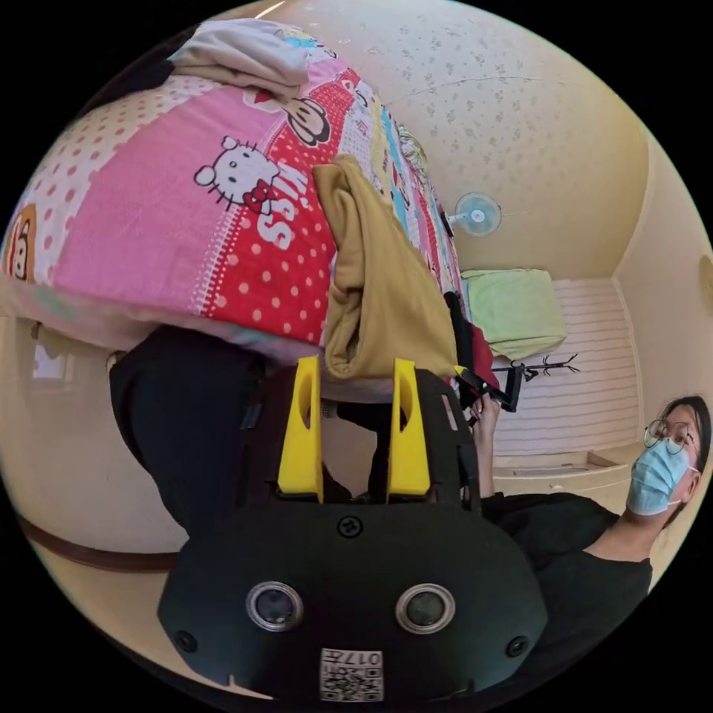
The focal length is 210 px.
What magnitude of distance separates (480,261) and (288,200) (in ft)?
8.876

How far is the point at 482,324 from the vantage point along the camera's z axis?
2.136 metres

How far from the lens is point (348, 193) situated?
0.204 metres

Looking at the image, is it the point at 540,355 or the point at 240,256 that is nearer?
the point at 240,256

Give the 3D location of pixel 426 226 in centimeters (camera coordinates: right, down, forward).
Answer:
(28.2, -58.2, 74.7)

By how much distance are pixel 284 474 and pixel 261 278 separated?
0.140 m

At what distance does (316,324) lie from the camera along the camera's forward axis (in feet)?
0.639

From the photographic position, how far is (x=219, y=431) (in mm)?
142

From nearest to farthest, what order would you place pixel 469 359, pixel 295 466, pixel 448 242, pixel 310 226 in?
pixel 295 466
pixel 310 226
pixel 469 359
pixel 448 242

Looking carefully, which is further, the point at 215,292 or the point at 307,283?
the point at 307,283

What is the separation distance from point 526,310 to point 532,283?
387 millimetres

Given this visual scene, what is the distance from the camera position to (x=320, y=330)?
0.202 metres

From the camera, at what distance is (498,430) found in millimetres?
2234

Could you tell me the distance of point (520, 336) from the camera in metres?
1.938

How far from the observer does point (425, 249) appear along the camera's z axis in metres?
0.677

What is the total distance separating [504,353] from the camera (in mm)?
2123

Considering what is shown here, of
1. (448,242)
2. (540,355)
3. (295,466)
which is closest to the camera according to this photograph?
(295,466)

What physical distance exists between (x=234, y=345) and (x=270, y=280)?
0.213 ft

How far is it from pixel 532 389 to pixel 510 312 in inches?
39.16

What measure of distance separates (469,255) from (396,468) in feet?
8.855

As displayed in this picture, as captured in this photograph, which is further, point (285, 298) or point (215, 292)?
point (285, 298)

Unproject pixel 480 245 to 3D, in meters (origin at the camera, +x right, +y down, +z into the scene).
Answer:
(1.329, -1.312, 1.855)

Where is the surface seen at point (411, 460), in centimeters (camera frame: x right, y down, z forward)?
(1.9, 3.4, 7.0)
